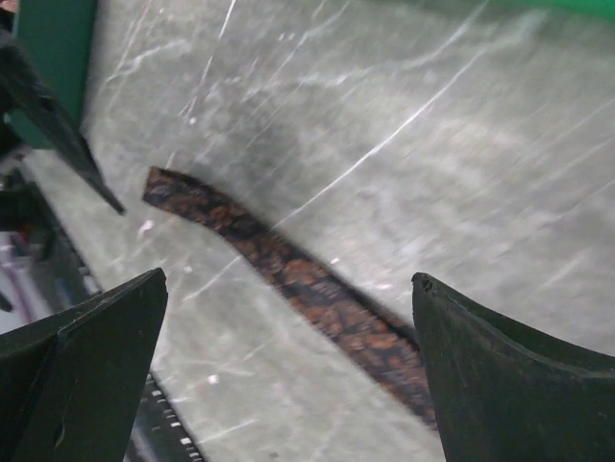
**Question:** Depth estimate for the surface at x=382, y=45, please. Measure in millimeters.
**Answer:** The surface at x=382, y=45 sits about 275 millimeters away.

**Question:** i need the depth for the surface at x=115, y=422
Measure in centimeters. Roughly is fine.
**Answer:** Depth: 11 centimeters.

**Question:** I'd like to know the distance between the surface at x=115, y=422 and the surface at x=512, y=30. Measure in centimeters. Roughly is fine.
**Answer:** Just about 26 centimeters.

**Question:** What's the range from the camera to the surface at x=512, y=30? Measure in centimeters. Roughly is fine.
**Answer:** It's about 23 centimeters away.

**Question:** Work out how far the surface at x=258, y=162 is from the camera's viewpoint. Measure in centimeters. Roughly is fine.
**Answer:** It's about 35 centimeters away.

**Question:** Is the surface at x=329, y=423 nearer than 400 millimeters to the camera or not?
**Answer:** Yes.

